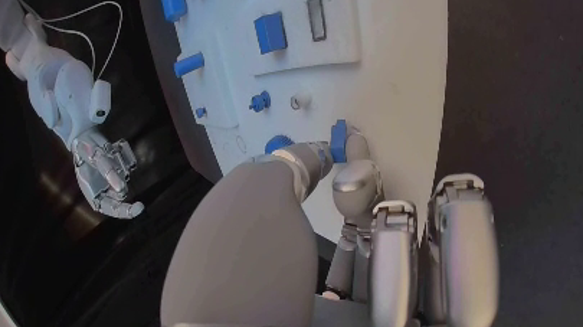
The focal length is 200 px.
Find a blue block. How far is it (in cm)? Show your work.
Position in the image: (269, 29)
Opposite edges: (266, 14), (275, 50)
Span in the image = √((275 - 266)² + (50 - 14)²) = 37 px
Real span ≈ 2.2 cm
Depth = focal length · real span / span in the image = 200 · 2.2 / 37 = 11.9 cm
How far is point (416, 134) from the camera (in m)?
0.117
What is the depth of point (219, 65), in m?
0.201
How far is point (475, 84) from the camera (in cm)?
8.2
